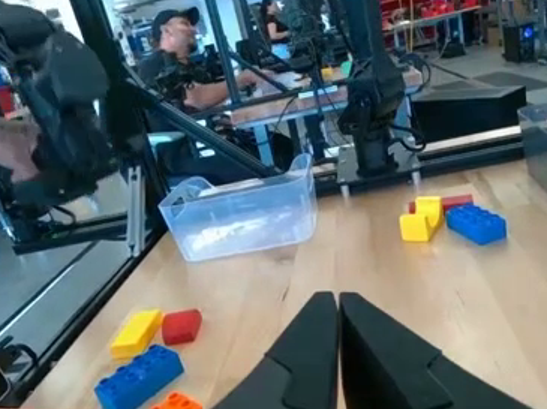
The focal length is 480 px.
**In 3D, how far are the fingertips from the yellow block at x=143, y=324?**
Distance is 0.399 m.

**The blue brick at x=140, y=378, left of the hand or right of it?**
left

**In the wrist cam view, is the blue brick at x=140, y=378 up or down from where the gripper points, and by how much?**
Around 0.189 m down, I think.

